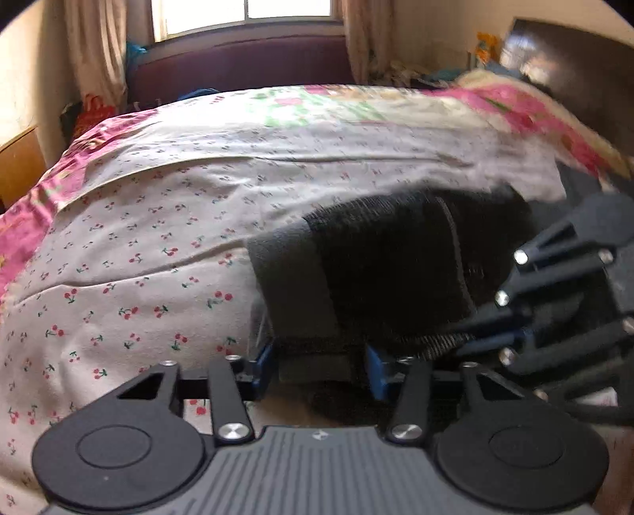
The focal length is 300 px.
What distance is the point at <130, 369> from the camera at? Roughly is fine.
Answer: 159 millimeters
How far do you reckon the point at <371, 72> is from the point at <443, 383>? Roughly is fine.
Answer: 2256 millimeters
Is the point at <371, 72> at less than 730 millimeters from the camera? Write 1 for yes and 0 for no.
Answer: 0
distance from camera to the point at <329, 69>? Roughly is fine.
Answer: 1688 millimeters
